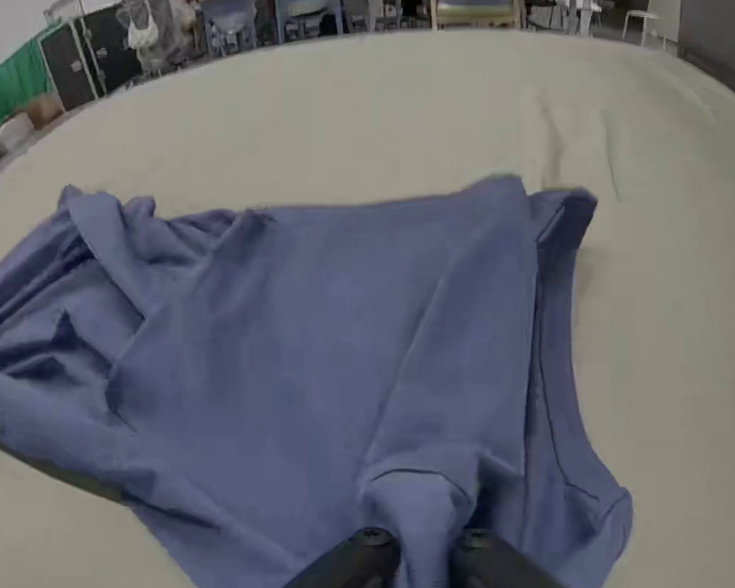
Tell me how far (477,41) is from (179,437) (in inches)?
37.42

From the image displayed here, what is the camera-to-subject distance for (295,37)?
280.9 cm

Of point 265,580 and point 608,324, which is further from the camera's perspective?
point 608,324

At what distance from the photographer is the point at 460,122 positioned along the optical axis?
0.414m

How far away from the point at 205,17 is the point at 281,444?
3.799 m

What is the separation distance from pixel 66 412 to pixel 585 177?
1.294ft

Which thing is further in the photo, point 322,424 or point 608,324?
point 608,324

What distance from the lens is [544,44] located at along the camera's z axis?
763 mm

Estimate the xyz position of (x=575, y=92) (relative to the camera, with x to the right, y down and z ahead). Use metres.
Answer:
(0.268, -0.281, 0.474)

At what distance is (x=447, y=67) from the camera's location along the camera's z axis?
2.015 ft

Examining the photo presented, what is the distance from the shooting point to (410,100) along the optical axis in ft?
1.598

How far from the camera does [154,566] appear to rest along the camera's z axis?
0.140 meters

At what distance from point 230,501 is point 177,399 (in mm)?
55

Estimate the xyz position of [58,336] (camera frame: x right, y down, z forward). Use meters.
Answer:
(-0.207, 0.021, 0.229)

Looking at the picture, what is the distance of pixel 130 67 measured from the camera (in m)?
4.524

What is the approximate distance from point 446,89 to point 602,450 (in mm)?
497

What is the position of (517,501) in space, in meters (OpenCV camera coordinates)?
(0.046, 0.065, 0.114)

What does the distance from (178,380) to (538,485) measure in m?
0.152

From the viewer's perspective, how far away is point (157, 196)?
1.325 ft

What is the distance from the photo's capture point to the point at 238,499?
5.00 inches

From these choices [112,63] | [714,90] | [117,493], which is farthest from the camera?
[112,63]

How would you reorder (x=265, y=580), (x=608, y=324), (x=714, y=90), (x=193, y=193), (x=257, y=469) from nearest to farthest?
(x=265, y=580), (x=257, y=469), (x=608, y=324), (x=193, y=193), (x=714, y=90)

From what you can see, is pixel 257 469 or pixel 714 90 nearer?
pixel 257 469
